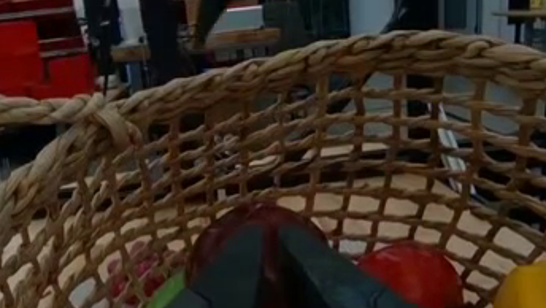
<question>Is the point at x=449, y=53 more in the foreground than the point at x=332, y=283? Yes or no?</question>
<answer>No.</answer>
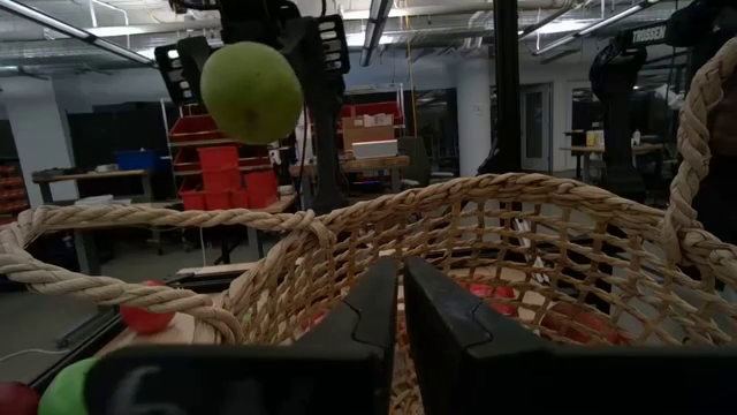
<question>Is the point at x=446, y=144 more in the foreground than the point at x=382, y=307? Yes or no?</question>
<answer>No.</answer>
